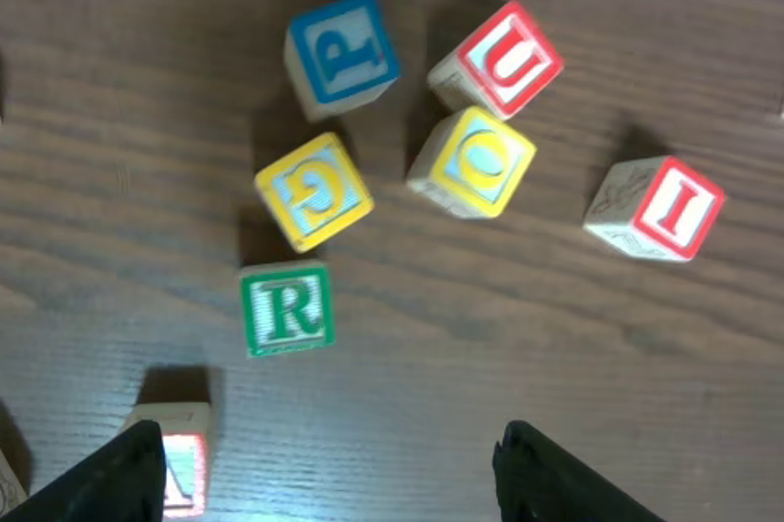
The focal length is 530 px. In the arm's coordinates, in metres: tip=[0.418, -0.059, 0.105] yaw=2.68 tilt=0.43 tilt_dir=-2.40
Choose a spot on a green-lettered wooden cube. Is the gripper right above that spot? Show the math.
Green-lettered wooden cube: at (285, 290)
Where the gripper would land: (282, 351)
Error right in the image ≈ 0.000 m
Error up in the image ≈ 0.021 m
Image right, in the arm's axes = (cos(yaw), sin(yaw)) = (cos(2.68), sin(2.68)) = (-0.895, 0.445)
Image up, in the arm's axes = (-sin(yaw), cos(yaw)) = (-0.445, -0.895)
Move = error right · image right + error up · image up = 0.000 · (-0.895, 0.445) + 0.021 · (-0.445, -0.895) = (-0.009, -0.019) m
Target = tip + move = (0.418, -0.059) + (-0.009, -0.019) = (0.409, -0.078) m
Distance to move = √((-0.009)² + (-0.019)²) = 0.021 m
Lined up (within 0.02 m)? 0.021 ≥ 0.02, so no
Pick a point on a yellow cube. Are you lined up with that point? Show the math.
Yellow cube: at (311, 185)
Where the gripper would land: (282, 351)
Error right in the image ≈ 0.008 m
Error up in the image ≈ 0.056 m
Image right, in the arm's axes = (cos(yaw), sin(yaw)) = (cos(2.68), sin(2.68)) = (-0.895, 0.445)
Image up, in the arm's axes = (-sin(yaw), cos(yaw)) = (-0.445, -0.895)
Move = error right · image right + error up · image up = 0.008 · (-0.895, 0.445) + 0.056 · (-0.445, -0.895) = (-0.032, -0.047) m
Target = tip + move = (0.418, -0.059) + (-0.032, -0.047) = (0.386, -0.106) m
Distance to move = √((-0.032)² + (-0.047)²) = 0.057 m
Lined up (within 0.02 m)? 0.057 ≥ 0.02, so no
